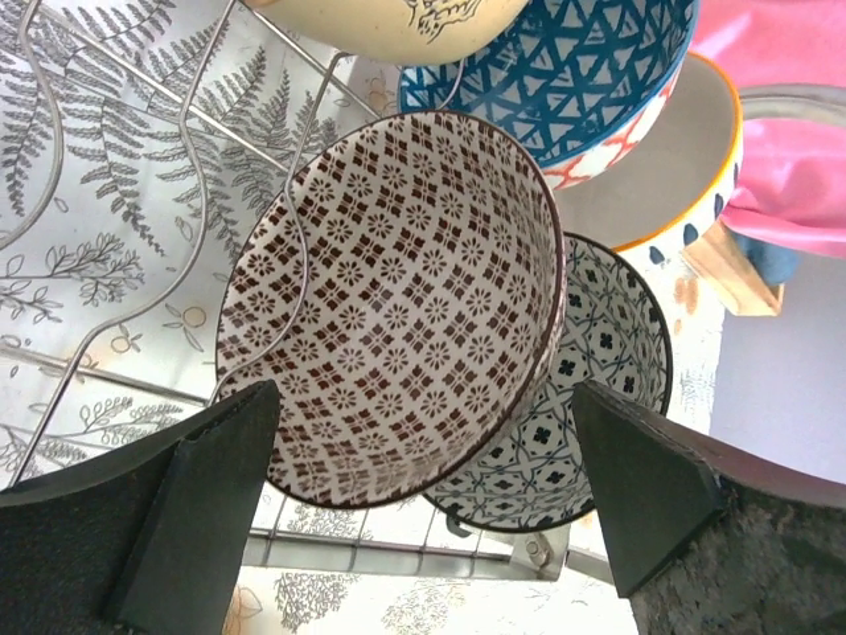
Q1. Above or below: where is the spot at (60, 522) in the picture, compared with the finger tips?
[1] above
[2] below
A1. 2

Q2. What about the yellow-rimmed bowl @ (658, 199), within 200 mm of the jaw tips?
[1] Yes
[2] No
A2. 1

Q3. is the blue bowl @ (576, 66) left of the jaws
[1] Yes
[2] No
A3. 2

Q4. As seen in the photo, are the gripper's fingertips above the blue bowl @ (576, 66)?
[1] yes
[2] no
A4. 2

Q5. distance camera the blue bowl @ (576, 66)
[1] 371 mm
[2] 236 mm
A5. 2

